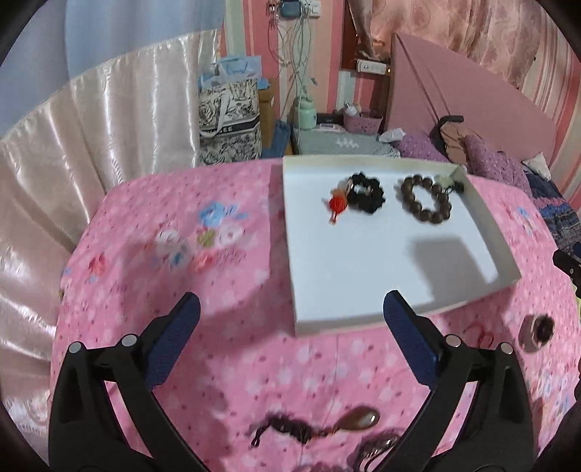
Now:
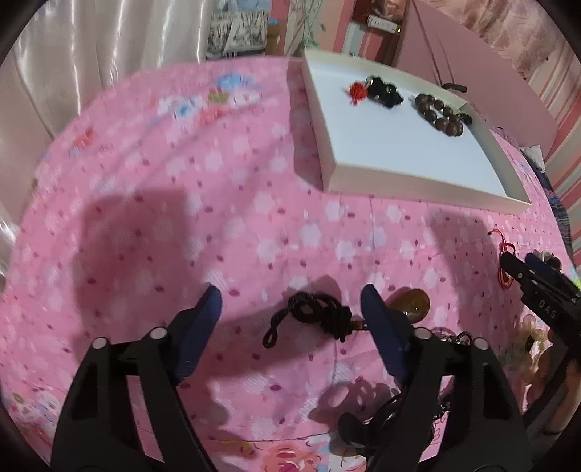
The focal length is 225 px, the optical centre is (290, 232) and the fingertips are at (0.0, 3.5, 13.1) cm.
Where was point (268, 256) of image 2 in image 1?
[254, 391]
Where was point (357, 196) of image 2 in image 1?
[325, 337]
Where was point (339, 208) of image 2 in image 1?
[309, 351]
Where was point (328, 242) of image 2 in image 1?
[298, 379]
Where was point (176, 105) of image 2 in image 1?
[171, 248]
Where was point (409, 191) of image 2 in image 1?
[375, 324]
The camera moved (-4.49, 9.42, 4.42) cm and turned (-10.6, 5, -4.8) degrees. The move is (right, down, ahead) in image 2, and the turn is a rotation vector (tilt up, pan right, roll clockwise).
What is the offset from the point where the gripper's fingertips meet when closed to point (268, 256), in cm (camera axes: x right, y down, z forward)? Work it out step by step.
In image 1: (254, 391)
Lens distortion: too large to triangulate
Depth ~ 14.0 cm
Right of the camera = (x - centre x) * depth / focal length = (268 - 290) * 14.0 / 225 = -1.4 cm
Down from the camera = (y - centre y) * depth / focal length = (256 - 232) * 14.0 / 225 = 1.5 cm
Offset = (right, down, depth) - fingertips = (-1.4, 1.5, 14.0) - (0.0, 3.5, 13.1) = (-1.4, -2.0, 0.9) cm
Would the fingertips close on that exact spot? maybe
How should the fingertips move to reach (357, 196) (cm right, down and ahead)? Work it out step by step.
In image 1: (325, 337)
Lens distortion: too large to triangulate
Depth ~ 17.2 cm
Right of the camera ~ 5.3 cm
Down from the camera ~ -2.8 cm
Offset = (right, down, depth) - fingertips = (5.3, -2.8, 17.2) - (0.0, 3.5, 13.1) = (5.3, -6.3, 4.1) cm
Would the fingertips close on that exact spot? no
